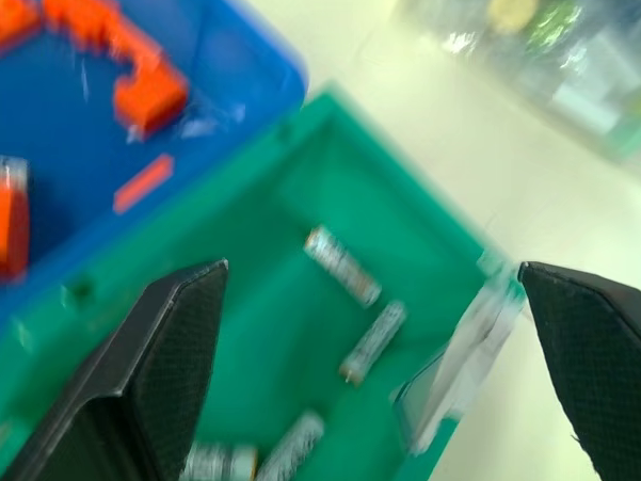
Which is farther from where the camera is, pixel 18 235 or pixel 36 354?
pixel 18 235

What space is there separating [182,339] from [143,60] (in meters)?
0.190

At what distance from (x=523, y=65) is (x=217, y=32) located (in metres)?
0.246

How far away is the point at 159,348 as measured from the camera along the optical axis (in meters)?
0.063

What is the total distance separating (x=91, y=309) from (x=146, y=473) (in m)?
0.067

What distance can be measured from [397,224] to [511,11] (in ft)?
0.750

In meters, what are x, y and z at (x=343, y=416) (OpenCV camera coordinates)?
(0.011, 0.083, 0.197)

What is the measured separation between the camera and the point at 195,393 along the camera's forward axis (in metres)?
0.076

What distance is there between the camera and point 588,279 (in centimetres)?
8.1

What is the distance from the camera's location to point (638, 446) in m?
0.065

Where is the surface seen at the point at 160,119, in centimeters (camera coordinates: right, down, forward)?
(-8.1, -6.1, 21.1)

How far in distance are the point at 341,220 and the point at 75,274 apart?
127mm

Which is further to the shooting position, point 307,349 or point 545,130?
point 545,130

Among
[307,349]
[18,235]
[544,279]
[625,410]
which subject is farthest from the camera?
[307,349]

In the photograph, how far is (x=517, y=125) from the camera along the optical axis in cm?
35.6

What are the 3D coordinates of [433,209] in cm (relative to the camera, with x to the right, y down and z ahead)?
(4.8, -1.3, 18.1)

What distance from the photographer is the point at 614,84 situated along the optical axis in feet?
1.081

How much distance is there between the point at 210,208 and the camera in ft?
0.461

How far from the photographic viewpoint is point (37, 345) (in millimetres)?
106

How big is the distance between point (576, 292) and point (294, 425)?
0.143m

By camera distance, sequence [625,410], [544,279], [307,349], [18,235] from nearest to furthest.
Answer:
[625,410] < [544,279] < [18,235] < [307,349]

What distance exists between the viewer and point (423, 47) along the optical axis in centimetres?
34.0

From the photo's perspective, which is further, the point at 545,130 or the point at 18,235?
the point at 545,130
